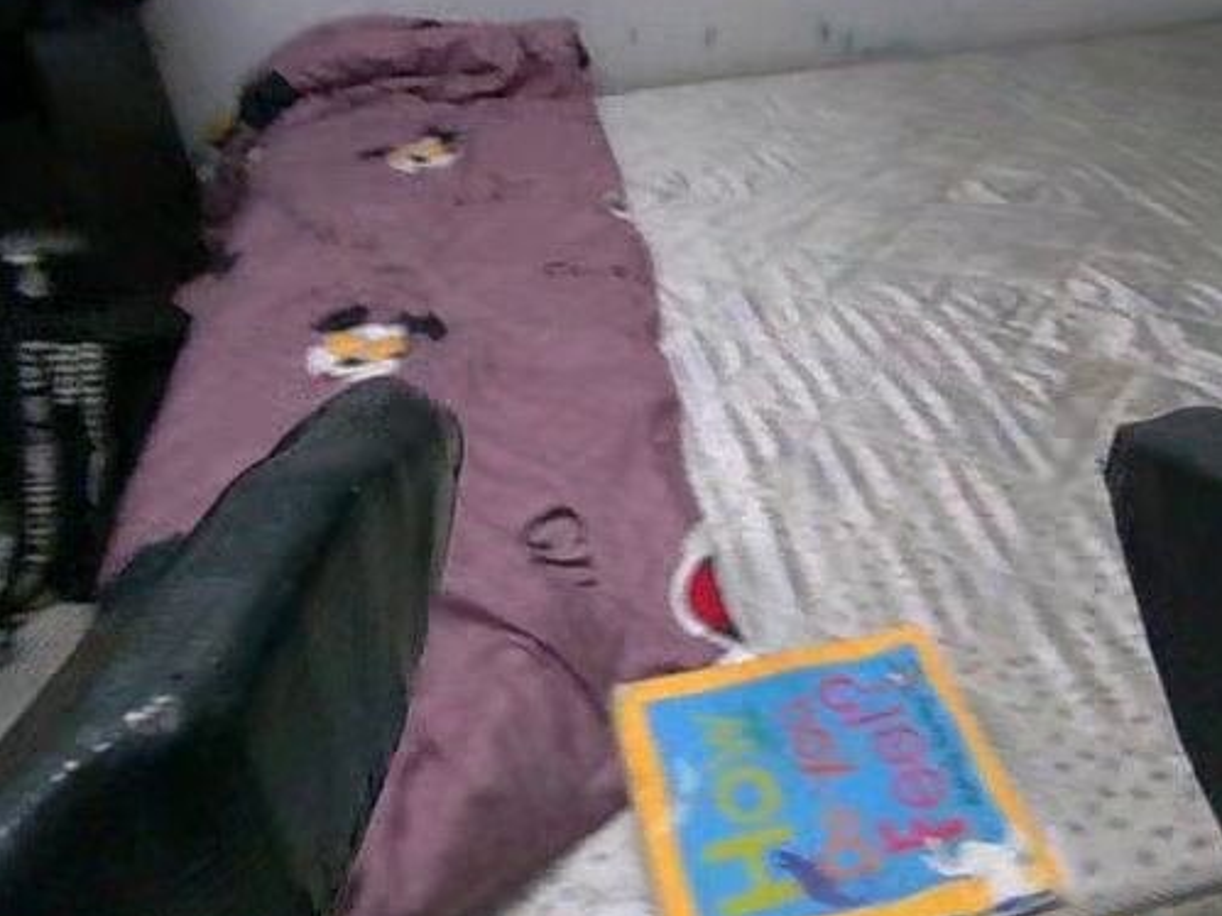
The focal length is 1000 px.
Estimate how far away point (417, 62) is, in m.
1.379
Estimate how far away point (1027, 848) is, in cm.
47.4
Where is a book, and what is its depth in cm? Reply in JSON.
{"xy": [831, 799], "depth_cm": 49.5}
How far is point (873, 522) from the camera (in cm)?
67.6
